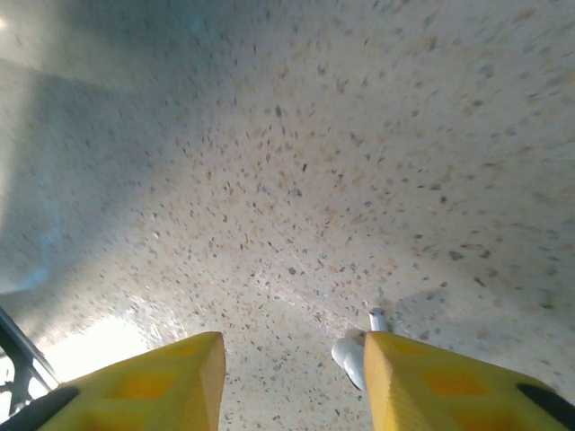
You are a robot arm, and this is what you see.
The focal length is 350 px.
The spot at <552, 372> appears at a camera distance of 11.7 cm.
The camera is separated from the loose white earbud at <354, 356> by 14.1 cm.
Comparing the spot at <151, 42> and the spot at <502, 352>, the smaller distance from the camera belongs to the spot at <502, 352>.
Relative to the camera, the spot at <293, 153> sits at a depth of 16.0 cm.
The camera is separated from the spot at <317, 296> by 16.0 cm.
From where the picture was taken, the spot at <552, 21> is about 11.0 cm away.
Seen from the camera, the spot at <444, 54> lies at a depth of 12.6 cm.
